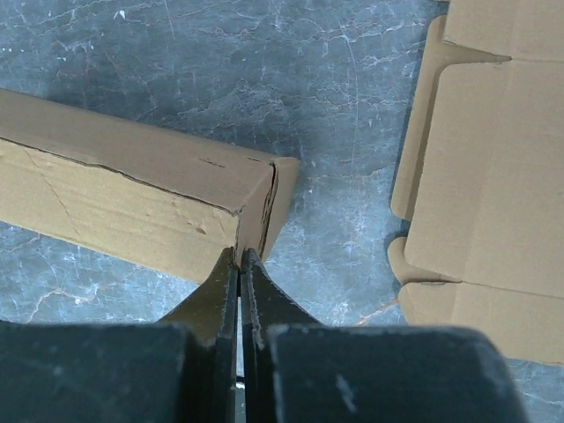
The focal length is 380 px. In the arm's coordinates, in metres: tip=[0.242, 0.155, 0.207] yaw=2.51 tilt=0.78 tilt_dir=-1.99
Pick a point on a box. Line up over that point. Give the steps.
Box: pixel (508, 200)
Spot straight below the gripper: (288, 203)
Gap right in the picture: about 0.177 m
Gap up in the picture: about 0.007 m
Picture right, in the arm's axes = (cos(yaw), sin(yaw)) = (cos(2.51), sin(2.51)) = (-0.807, 0.590)
Picture up, in the arm's axes = (-sin(yaw), cos(yaw)) = (-0.590, -0.807)
Move = gap right * picture right + gap up * picture up = 0.177 * (-0.807, 0.590) + 0.007 * (-0.590, -0.807) = (-0.147, 0.099) m
New position = tip + move = (0.242, 0.155) + (-0.147, 0.099) = (0.095, 0.254) m
Length of the move = sqrt((-0.147)^2 + 0.099^2) = 0.177 m
Already lined up (within 0.02 m)? 0.177 >= 0.02, so no
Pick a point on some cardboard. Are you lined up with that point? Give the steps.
Cardboard: pixel (159, 196)
Spot straight below the gripper: (288, 203)
Gap right in the picture: about -0.034 m
Gap up in the picture: about 0.022 m
Picture right, in the arm's axes = (cos(yaw), sin(yaw)) = (cos(2.51), sin(2.51)) = (-0.807, 0.590)
Picture up, in the arm's axes = (-sin(yaw), cos(yaw)) = (-0.590, -0.807)
Move = gap right * picture right + gap up * picture up = -0.034 * (-0.807, 0.590) + 0.022 * (-0.590, -0.807) = (0.014, -0.038) m
New position = tip + move = (0.242, 0.155) + (0.014, -0.038) = (0.256, 0.117) m
Length of the move = sqrt(0.014^2 + (-0.038)^2) = 0.040 m
Lined up (within 0.02 m)? 0.040 >= 0.02, so no
